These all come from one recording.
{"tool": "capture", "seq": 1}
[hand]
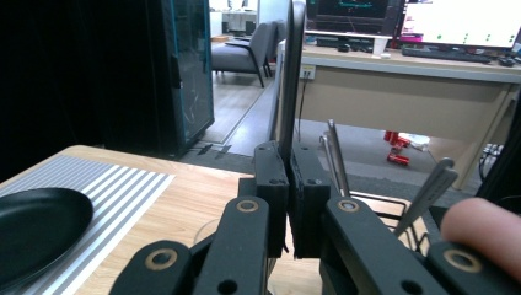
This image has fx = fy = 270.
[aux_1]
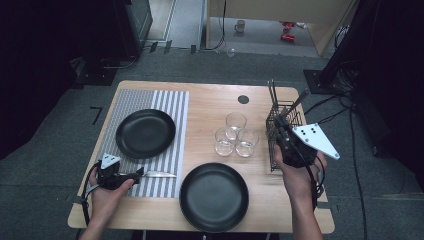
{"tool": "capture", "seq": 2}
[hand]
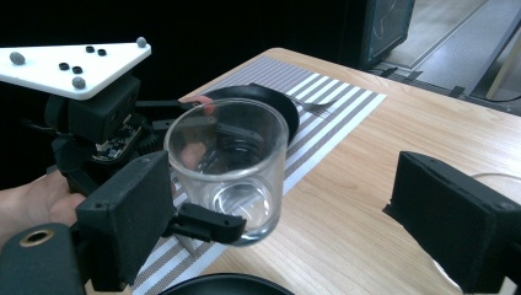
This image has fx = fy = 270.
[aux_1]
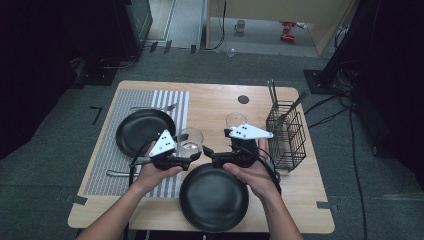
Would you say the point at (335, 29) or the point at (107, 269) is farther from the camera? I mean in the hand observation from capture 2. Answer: The point at (335, 29), by depth.
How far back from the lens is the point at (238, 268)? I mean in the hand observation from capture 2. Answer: It's roughly 0.27 m from the lens.
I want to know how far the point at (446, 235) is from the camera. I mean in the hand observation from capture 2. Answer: Maybe 0.07 m.
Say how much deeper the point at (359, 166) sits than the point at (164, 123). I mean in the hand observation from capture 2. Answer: Depth difference is 0.15 m.
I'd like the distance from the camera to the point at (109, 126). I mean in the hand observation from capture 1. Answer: About 1.57 m.
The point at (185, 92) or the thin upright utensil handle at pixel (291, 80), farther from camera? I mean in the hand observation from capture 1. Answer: The point at (185, 92), it's more distant.
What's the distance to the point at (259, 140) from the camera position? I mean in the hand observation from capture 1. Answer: I'd say 2.16 m.
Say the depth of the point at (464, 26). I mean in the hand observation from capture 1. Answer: 1.57 m.
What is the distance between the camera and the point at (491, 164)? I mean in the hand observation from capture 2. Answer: Looks like 0.32 m.
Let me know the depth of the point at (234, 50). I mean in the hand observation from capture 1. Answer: Depth: 3.25 m.
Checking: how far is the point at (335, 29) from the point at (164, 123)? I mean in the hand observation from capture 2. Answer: 1.38 m or so.
